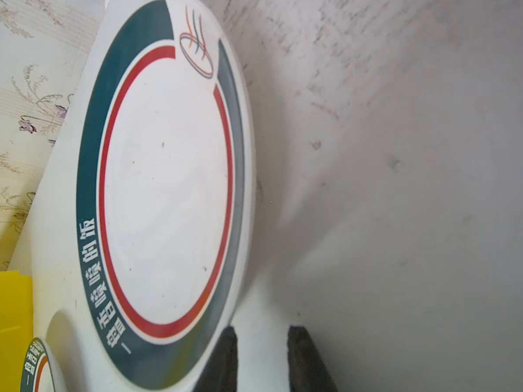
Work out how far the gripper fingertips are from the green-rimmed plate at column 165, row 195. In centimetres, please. 8.6
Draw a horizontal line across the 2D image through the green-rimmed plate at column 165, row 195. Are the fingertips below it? yes
